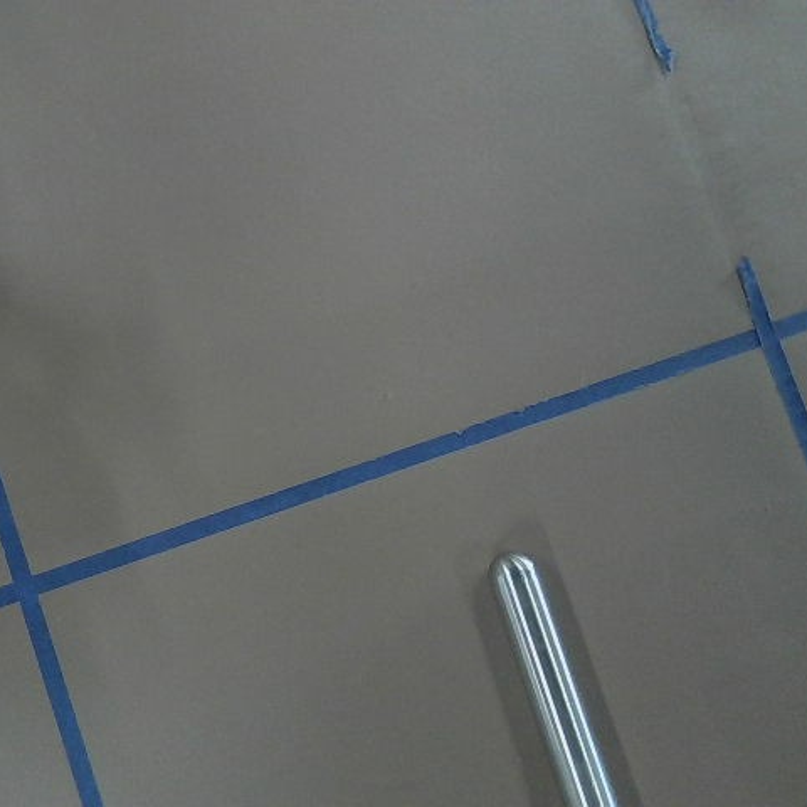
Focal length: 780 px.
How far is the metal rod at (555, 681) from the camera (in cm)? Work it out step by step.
Actual size ≈ 2.3 cm
Endpoints: (528, 691), (572, 676)
Size in pixels = sqrt((572 - 528)^2 + (691 - 676)^2) = 46 px
Depth = focal length * actual size / size in pixels = 780 * 2.3 / 46 = 39.0 cm
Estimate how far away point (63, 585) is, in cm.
39.6
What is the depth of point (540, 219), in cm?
40.5
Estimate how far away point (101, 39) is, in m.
0.41
